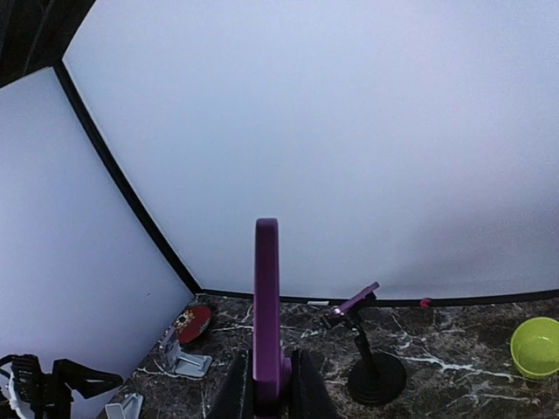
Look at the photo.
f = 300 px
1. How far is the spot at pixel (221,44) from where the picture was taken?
49.0cm
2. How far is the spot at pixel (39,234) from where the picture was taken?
66.4cm
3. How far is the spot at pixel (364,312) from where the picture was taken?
64.2cm
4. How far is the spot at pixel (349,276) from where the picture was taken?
66.8cm
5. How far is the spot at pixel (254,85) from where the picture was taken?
51.1cm
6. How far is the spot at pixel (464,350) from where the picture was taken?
43.5cm
